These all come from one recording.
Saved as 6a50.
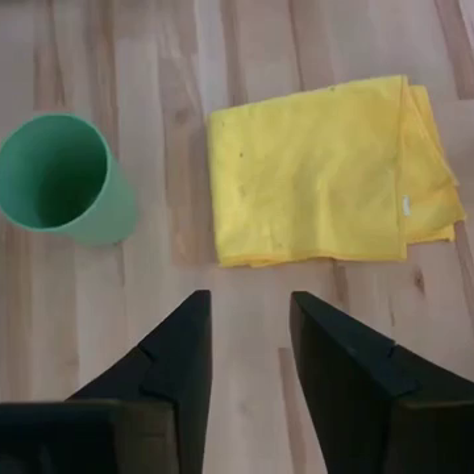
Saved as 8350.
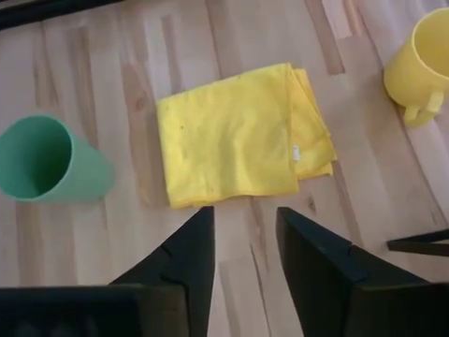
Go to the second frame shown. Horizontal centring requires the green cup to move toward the right.
